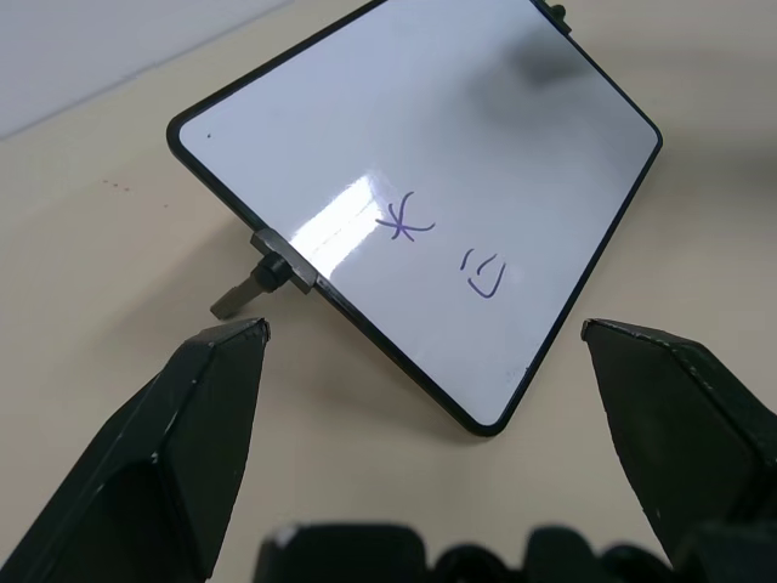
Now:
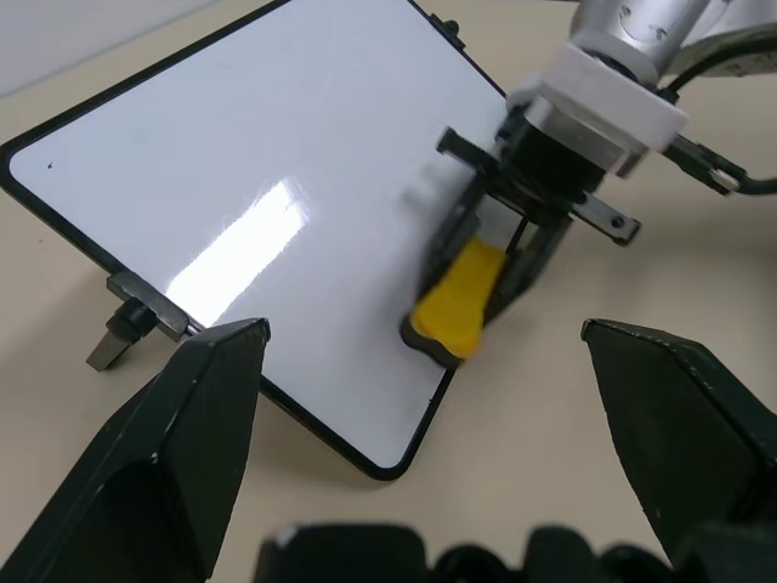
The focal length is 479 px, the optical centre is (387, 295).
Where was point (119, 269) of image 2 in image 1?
[262, 226]
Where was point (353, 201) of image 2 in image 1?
[463, 177]
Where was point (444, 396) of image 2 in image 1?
[542, 365]
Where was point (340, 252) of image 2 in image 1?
[450, 223]
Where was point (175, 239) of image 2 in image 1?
[308, 203]
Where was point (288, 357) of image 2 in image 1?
[401, 315]
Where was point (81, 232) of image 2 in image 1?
[233, 193]
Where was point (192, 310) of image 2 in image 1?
[321, 266]
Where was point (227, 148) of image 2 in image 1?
[353, 124]
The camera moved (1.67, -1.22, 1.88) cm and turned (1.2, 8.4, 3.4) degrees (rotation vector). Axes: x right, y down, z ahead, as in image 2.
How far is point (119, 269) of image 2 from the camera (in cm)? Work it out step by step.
Same point in image 1: (262, 226)
Lens distortion: small
Corrected for the turn = (262, 226) rotated by (-1.2, -8.4, -3.4) degrees = (180, 243)
Shift in x = 180 - 119 = 61 px
Pixels from centre = 180 - 387 = -207 px
Depth = (focal length * move right - pixels from centre * move ahead) / shift = (479 * 1.67 - (-207) * 1.88) / 61 = (799.93 - (-389.16)) / 61 = 1189.09 / 61 = 19.5 cm
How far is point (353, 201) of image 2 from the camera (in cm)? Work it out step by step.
Same point in image 1: (463, 177)
Lens distortion: small
Corrected for the turn = (463, 177) rotated by (-1.2, -8.4, -3.4) degrees = (385, 187)
Shift in x = 385 - 353 = 32 px
Pixels from centre = 385 - 387 = -2 px
Depth = (focal length * move right - pixels from centre * move ahead) / shift = (479 * 1.67 - (-2) * 1.88) / 32 = (799.93 - (-3.76)) / 32 = 803.69 / 32 = 25.1 cm
